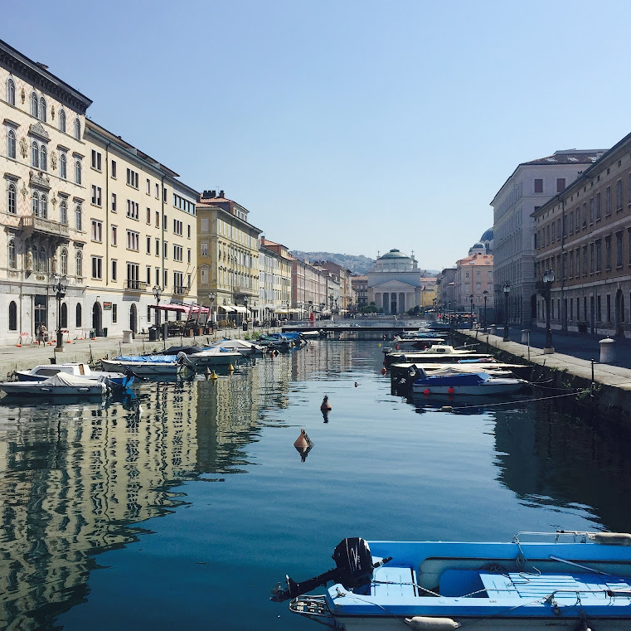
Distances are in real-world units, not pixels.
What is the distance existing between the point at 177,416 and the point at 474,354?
27.5 meters

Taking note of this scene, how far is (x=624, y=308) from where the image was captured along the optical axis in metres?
51.2

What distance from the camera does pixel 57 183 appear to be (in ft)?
180

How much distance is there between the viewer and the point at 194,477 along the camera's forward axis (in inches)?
669

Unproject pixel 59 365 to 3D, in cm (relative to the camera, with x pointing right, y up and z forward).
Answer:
(-1269, -247, 3313)

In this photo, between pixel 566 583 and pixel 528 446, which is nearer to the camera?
pixel 566 583

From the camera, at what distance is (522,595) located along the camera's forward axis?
813cm

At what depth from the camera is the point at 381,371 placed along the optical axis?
50.9 metres

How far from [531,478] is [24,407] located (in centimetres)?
2197

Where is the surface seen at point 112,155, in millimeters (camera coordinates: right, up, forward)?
(-20068, 15802, 65957)

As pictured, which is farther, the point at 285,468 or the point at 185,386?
the point at 185,386

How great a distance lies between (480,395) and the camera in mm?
33648

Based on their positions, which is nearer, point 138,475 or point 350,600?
point 350,600

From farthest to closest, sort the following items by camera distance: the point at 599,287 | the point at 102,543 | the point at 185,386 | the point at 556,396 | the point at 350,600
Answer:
the point at 599,287
the point at 185,386
the point at 556,396
the point at 102,543
the point at 350,600

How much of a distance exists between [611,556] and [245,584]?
5261 mm

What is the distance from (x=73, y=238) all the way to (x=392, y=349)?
105ft

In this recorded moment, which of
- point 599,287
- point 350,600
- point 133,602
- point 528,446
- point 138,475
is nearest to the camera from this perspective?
point 350,600

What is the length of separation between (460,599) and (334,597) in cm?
144

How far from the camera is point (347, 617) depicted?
752 cm

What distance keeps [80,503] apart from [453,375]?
2353 centimetres

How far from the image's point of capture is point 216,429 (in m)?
24.6

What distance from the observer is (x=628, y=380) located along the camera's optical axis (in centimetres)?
2444

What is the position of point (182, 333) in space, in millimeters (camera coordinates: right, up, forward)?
(-13850, -1897, 69409)
